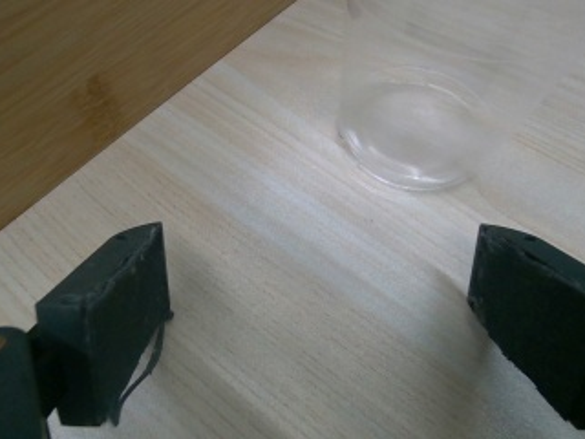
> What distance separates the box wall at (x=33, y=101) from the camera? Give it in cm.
9.8 cm
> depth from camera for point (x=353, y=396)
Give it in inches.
3.6 in
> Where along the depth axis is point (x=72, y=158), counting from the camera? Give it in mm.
118 mm
